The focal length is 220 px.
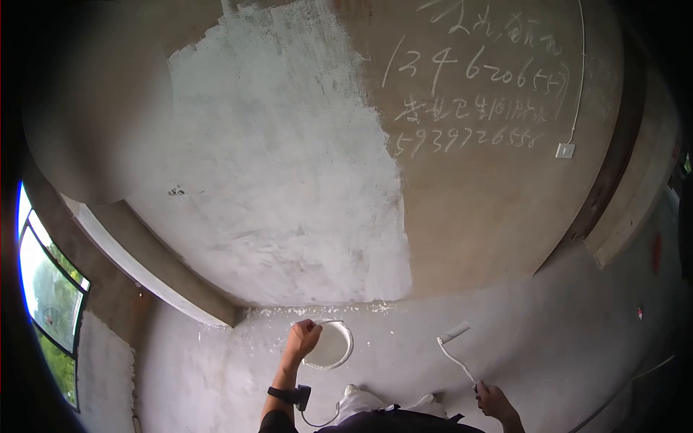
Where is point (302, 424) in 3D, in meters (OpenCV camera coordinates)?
(-0.137, 0.476, 0.369)

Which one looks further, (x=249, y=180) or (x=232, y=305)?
(x=232, y=305)

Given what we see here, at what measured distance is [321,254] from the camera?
1.14 meters

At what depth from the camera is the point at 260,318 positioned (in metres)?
1.75

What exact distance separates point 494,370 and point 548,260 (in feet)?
3.51

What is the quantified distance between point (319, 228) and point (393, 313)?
1.02 meters

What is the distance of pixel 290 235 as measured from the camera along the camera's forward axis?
1012mm

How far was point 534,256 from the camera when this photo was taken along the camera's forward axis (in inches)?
51.97

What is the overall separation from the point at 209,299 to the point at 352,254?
1332 mm

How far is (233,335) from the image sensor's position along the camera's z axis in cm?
163.9

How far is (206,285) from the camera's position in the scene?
144.3 cm

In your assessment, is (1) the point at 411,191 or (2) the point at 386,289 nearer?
(1) the point at 411,191

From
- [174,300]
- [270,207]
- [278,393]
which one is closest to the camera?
[278,393]

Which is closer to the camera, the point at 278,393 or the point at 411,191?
the point at 278,393

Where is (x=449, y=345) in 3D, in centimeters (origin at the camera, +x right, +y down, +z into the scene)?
(68.4, 87.2, 140.3)

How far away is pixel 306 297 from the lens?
5.128ft

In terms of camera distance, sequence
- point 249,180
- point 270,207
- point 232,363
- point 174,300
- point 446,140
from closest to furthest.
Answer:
point 446,140
point 249,180
point 270,207
point 174,300
point 232,363

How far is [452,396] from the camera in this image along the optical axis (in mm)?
1058

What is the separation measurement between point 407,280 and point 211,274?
1413 millimetres

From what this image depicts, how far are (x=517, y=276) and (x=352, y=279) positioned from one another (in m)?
1.35

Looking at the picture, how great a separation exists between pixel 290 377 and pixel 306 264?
832mm

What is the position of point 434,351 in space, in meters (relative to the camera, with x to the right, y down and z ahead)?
(0.553, 0.885, 1.368)

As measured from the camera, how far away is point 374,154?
698mm
